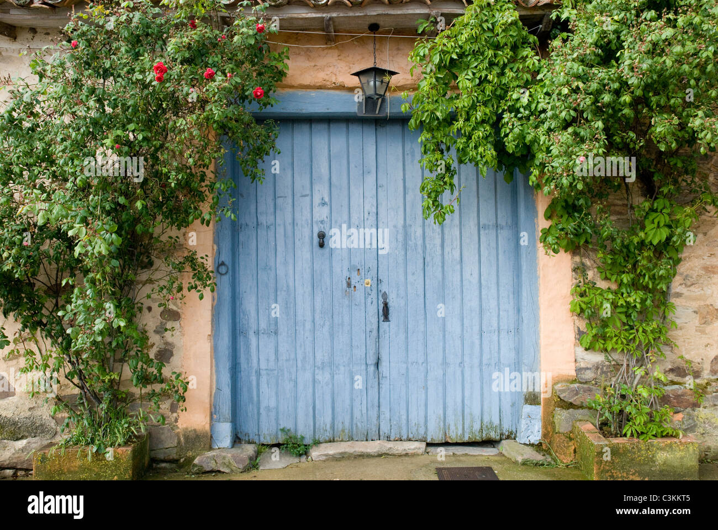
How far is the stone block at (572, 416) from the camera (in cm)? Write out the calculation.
Edge pixels: (553, 420), (595, 421)
True span ≈ 28.4 cm
Span in pixels = √((595 − 553)² + (421 − 420)²) = 42 px
Focal length ≈ 520 px
Distance = focal length × true span ÷ span in pixels = 520 × 28.4 ÷ 42 = 351.6 cm
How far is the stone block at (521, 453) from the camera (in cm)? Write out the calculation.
Edge pixels: (500, 441), (551, 463)
True span ≈ 38.0 cm
Span in pixels = √((551 − 500)² + (463 − 441)²) = 56 px
Distance = focal length × true span ÷ span in pixels = 520 × 38.0 ÷ 56 = 352.9 cm
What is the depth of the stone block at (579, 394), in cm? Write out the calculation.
Edge pixels: (554, 386), (598, 393)
True span ≈ 30.5 cm
Span in pixels = √((598 − 554)² + (393 − 386)²) = 45 px
Distance = focal length × true span ÷ span in pixels = 520 × 30.5 ÷ 45 = 352.4 cm
